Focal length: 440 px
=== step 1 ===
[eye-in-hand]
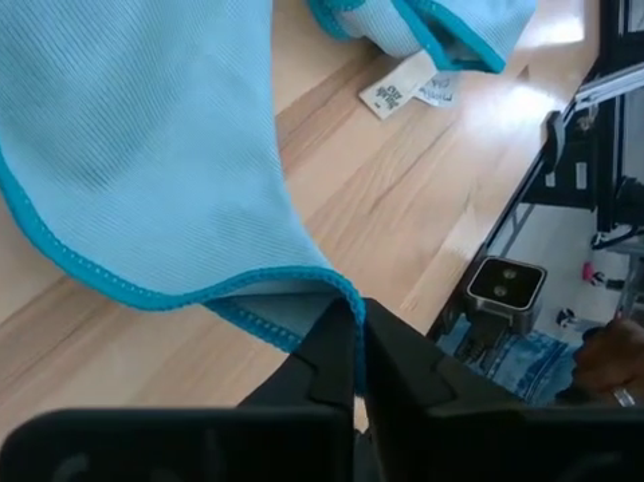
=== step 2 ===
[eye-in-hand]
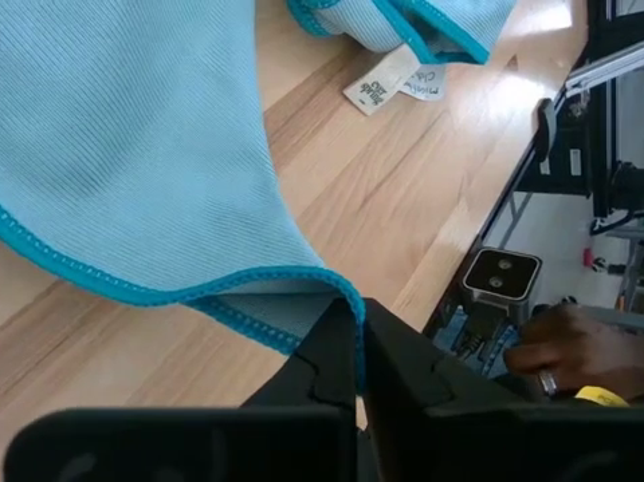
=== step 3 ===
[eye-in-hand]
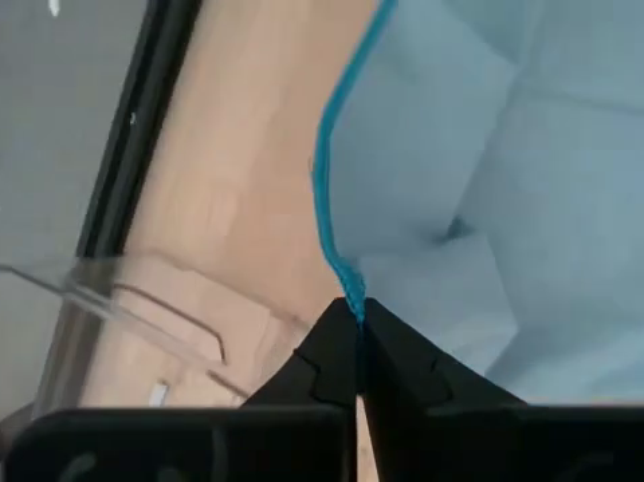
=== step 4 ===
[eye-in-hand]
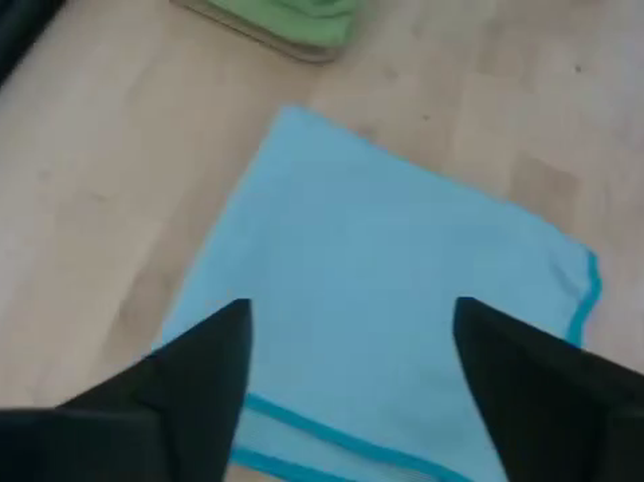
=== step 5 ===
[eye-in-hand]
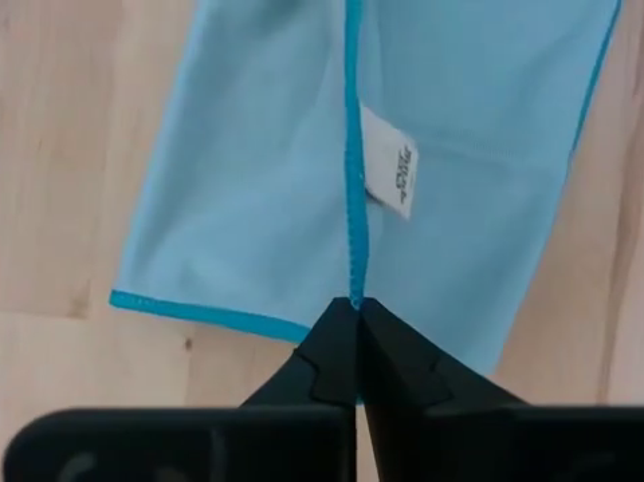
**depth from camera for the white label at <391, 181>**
Roughly 18.8 cm.

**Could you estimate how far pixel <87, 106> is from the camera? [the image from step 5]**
Roughly 19.0 cm.

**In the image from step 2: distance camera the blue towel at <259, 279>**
Roughly 10.2 cm.

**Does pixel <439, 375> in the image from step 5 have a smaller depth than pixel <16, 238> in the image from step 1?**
Yes.

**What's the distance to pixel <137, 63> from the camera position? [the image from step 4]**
Roughly 26.0 cm.

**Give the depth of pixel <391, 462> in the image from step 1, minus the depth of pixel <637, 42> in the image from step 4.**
-28.2 cm.

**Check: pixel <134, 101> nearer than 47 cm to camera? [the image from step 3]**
Yes.

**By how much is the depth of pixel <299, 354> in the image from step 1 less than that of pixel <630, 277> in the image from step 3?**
14.7 cm.

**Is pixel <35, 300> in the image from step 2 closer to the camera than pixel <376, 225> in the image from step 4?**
Yes.

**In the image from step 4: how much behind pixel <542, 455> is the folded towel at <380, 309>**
Roughly 17.4 cm.

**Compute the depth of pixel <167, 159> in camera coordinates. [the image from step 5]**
Roughly 18.5 cm.

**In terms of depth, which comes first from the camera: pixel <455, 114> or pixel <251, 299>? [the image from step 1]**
Pixel <251, 299>.

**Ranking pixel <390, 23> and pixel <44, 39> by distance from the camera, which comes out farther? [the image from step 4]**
Pixel <390, 23>.

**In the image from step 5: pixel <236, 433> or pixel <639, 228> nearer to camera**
Pixel <236, 433>.

